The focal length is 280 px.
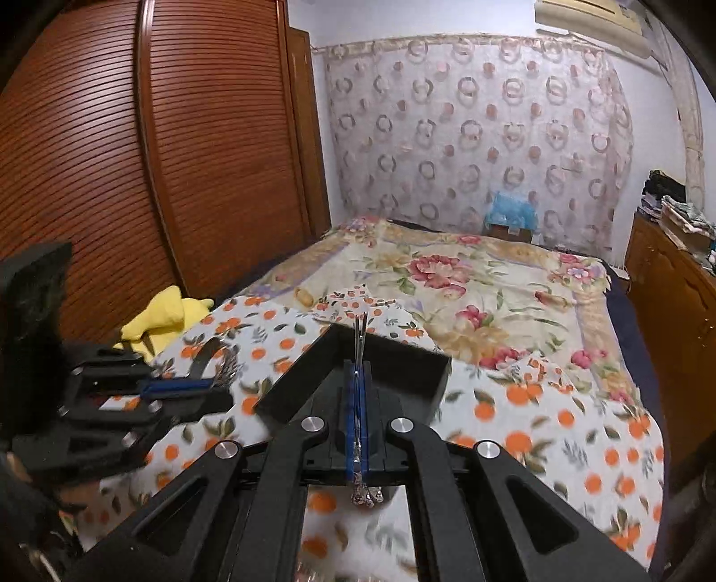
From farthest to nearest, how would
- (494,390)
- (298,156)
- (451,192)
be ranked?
(451,192) > (298,156) > (494,390)

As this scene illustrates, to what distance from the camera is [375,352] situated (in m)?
0.273

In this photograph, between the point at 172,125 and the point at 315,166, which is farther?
the point at 315,166

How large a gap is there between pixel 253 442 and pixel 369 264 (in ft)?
3.216

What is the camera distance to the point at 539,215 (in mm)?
1551

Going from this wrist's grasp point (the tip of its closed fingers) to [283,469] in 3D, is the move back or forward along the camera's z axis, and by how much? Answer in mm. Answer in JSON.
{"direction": "back", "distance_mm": 69}

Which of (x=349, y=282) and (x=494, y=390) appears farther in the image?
(x=349, y=282)

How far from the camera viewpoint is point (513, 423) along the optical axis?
218mm

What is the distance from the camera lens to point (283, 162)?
1126mm

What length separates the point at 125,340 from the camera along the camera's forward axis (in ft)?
1.658

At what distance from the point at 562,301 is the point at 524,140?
1.260 meters

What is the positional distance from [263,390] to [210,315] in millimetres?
215

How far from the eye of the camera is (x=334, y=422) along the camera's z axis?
8.5cm

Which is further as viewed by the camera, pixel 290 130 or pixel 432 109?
pixel 432 109

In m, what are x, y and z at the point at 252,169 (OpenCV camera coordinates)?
(-0.432, -0.546, 0.987)

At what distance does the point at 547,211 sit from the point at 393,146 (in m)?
1.225

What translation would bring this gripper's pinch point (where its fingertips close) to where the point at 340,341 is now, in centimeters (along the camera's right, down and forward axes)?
(-1.9, 0.6, 16.3)

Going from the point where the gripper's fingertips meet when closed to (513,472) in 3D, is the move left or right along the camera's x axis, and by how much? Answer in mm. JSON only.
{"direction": "right", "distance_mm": 42}

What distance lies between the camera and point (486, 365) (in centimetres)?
61.3

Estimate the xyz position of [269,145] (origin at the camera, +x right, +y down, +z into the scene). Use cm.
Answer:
(-38.2, -68.6, 102.3)

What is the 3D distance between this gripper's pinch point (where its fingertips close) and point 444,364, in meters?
0.130

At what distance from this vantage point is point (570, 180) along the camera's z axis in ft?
4.232

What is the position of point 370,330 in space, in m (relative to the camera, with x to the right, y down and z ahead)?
(0.035, 0.070, 0.691)

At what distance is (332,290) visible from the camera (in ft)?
3.185

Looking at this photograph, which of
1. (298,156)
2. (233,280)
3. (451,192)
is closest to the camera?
(233,280)

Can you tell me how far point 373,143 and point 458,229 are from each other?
939 mm

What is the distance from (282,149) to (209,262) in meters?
0.615
